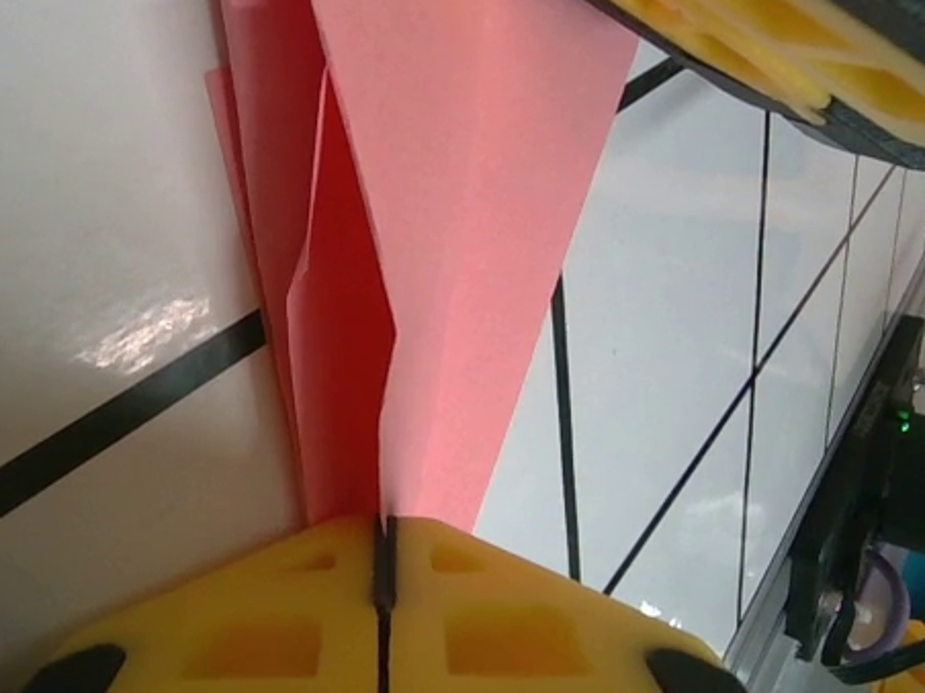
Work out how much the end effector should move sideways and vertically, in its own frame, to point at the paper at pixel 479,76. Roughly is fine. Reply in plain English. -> It's 1 cm to the right and 5 cm up in the gripper's frame.
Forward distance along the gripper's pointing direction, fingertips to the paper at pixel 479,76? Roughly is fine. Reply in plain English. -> The paper at pixel 479,76: 3 cm.
